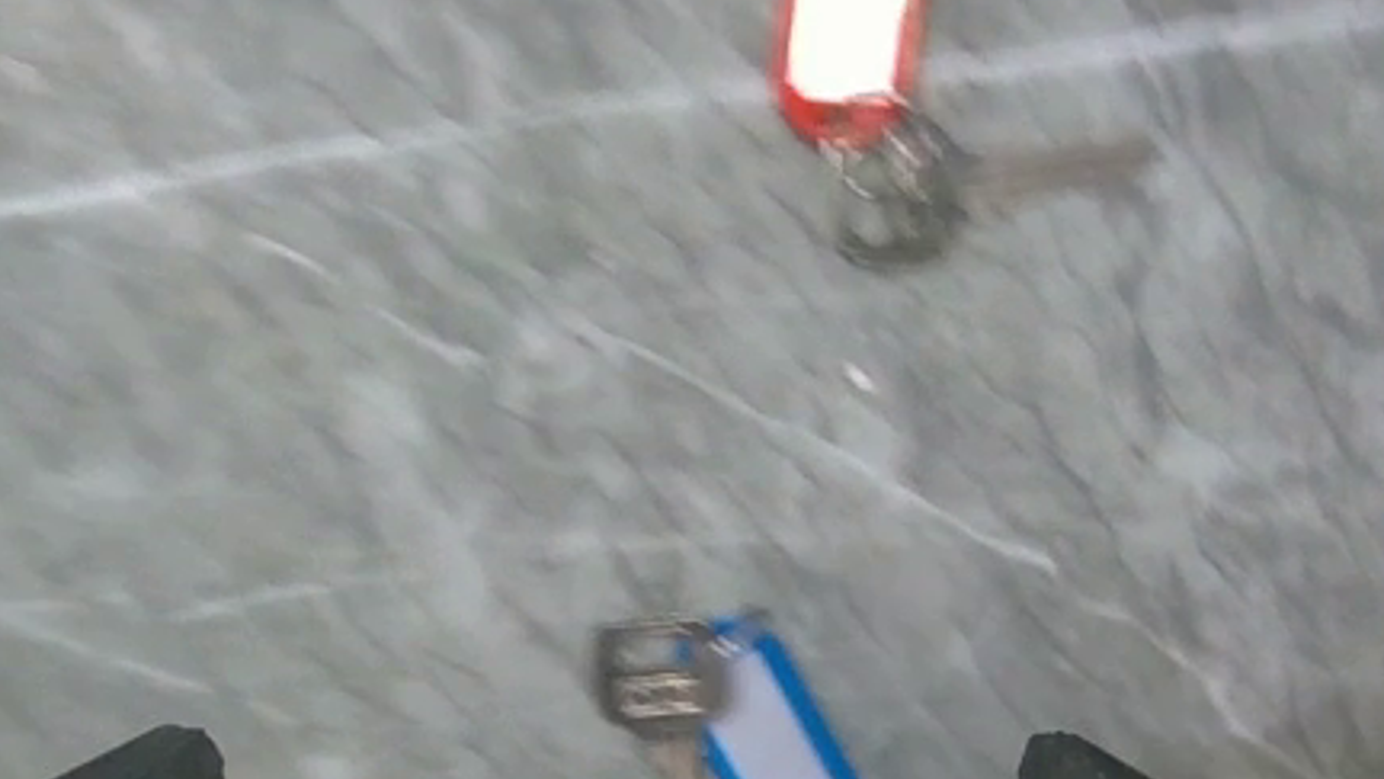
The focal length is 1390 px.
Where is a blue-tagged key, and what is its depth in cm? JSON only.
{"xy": [773, 751], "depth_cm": 24.9}
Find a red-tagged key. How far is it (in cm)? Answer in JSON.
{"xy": [840, 62], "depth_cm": 22.5}
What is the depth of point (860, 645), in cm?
24.7
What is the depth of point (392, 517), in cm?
25.1
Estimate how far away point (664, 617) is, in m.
0.249
